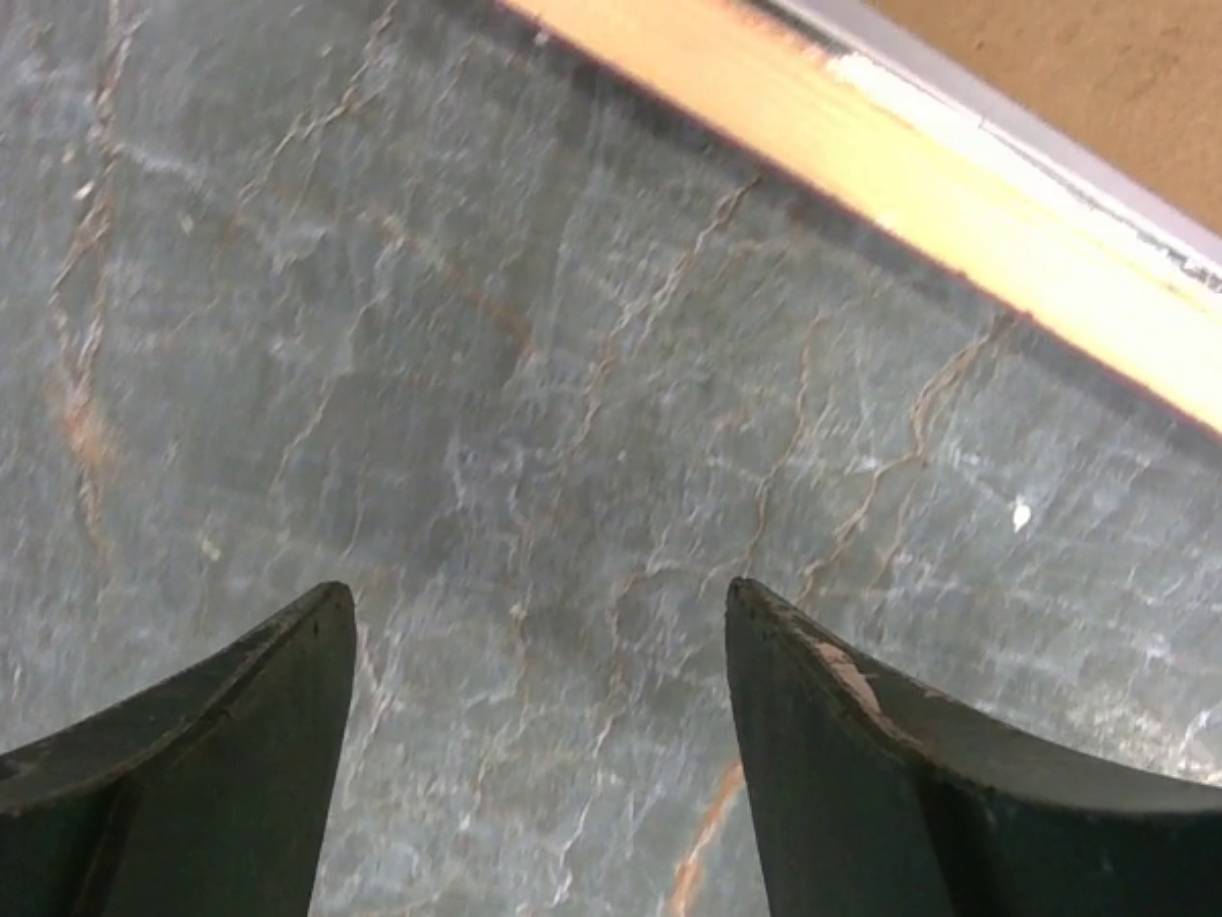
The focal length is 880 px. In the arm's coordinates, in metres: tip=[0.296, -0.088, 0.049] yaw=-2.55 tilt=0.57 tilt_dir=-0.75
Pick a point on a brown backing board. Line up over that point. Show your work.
Brown backing board: at (866, 141)
Spot straight below the gripper: (565, 516)
Offset right in the picture ≈ 0.050 m
Offset up in the picture ≈ 0.073 m
Picture right, in the arm's axes = (cos(yaw), sin(yaw)) = (cos(-2.55), sin(-2.55)) = (-0.830, -0.558)
Picture up, in the arm's axes = (-sin(yaw), cos(yaw)) = (0.558, -0.830)
Move = offset right · picture right + offset up · picture up = 0.050 · (-0.830, -0.558) + 0.073 · (0.558, -0.830) = (-0.001, -0.088) m
New position = tip + move = (0.296, -0.088) + (-0.001, -0.088) = (0.295, -0.176) m
Distance to move = √((-0.001)² + (-0.088)²) = 0.088 m
Lined up already (within 0.02 m)? 0.088 ≥ 0.02, so no
